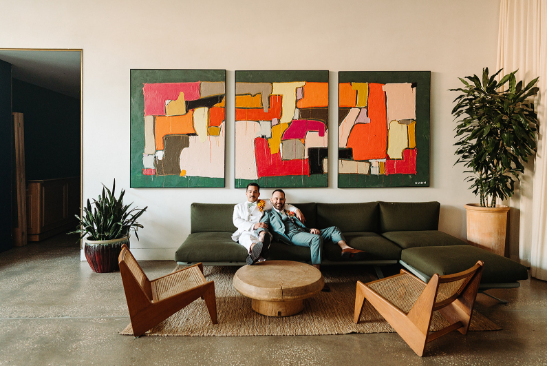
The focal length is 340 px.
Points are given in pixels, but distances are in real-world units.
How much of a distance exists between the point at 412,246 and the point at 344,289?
896mm

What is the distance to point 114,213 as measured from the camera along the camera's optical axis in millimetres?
4009

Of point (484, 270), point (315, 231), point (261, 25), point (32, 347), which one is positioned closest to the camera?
point (32, 347)

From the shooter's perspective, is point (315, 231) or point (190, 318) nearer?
point (190, 318)

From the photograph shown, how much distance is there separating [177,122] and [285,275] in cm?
258

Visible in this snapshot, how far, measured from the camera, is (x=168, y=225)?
14.8ft

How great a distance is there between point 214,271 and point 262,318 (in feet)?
4.55

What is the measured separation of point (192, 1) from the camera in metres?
4.36

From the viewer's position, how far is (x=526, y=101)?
4.01 m

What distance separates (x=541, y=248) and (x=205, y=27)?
15.6 ft

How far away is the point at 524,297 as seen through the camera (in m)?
3.23

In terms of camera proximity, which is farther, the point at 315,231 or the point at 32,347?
the point at 315,231

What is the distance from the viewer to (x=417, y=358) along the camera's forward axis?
2218 millimetres

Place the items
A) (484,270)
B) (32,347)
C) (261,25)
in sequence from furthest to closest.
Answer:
(261,25), (484,270), (32,347)

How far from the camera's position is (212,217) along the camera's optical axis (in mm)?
4227

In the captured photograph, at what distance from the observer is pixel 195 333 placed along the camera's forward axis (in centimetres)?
250

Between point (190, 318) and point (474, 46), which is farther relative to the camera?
point (474, 46)

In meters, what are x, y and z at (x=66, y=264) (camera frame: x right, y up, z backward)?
(-2.59, -1.02, -4.24)

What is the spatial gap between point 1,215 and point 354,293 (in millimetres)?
4879

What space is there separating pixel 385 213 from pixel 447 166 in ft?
3.72

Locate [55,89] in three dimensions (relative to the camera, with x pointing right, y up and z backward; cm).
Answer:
(-438, 186, -681)

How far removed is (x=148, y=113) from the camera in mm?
4382

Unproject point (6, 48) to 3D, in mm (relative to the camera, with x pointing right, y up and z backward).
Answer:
(-3372, 1695, -4287)
